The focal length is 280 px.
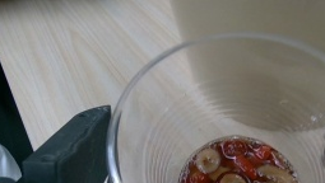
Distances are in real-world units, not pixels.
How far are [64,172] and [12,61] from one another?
233mm

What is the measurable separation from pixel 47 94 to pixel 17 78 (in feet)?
0.135

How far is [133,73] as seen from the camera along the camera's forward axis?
22.4 centimetres

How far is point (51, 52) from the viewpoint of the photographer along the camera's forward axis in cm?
26.2

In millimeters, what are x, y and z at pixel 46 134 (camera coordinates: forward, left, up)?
(205, 81, -30)

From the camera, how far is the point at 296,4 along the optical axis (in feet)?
0.321

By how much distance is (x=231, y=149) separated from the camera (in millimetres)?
105

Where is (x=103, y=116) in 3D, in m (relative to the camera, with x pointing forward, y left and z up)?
(0.087, 0.018, -0.008)

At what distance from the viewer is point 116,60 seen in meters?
0.237

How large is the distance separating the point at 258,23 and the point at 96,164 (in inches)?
3.21

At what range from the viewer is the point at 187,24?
0.137 meters

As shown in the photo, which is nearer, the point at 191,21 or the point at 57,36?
the point at 191,21

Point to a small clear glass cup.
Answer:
(248,145)

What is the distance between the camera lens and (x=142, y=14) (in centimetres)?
26.9

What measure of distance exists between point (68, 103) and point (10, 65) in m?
0.083

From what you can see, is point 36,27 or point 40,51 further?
point 36,27

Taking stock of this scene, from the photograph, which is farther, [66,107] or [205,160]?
[66,107]

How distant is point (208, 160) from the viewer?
103 millimetres
